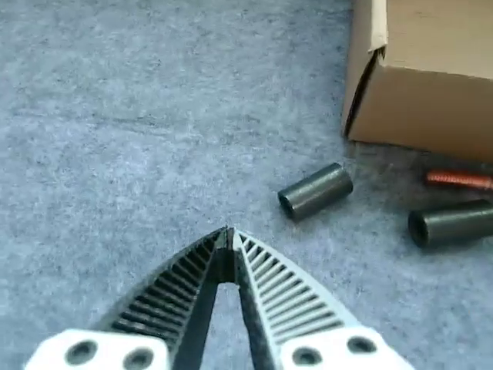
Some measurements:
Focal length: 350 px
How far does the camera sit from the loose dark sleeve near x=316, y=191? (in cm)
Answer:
16.7cm
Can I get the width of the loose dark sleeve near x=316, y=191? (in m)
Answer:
0.016m
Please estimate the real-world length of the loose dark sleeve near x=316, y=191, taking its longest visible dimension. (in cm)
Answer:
3.6cm
